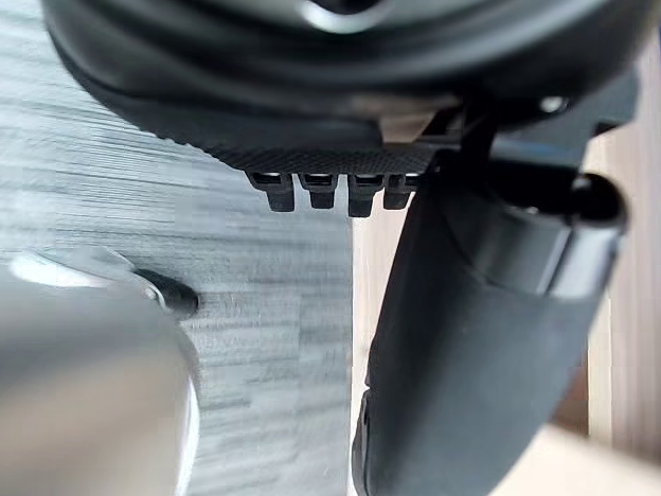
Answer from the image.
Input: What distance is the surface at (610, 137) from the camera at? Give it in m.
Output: 0.268
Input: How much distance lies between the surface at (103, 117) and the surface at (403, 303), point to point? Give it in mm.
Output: 649
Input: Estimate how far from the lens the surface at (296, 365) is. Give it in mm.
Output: 625
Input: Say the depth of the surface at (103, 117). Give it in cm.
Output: 53.5
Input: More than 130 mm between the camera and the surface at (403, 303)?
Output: no
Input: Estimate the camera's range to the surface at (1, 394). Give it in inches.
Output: 3.7
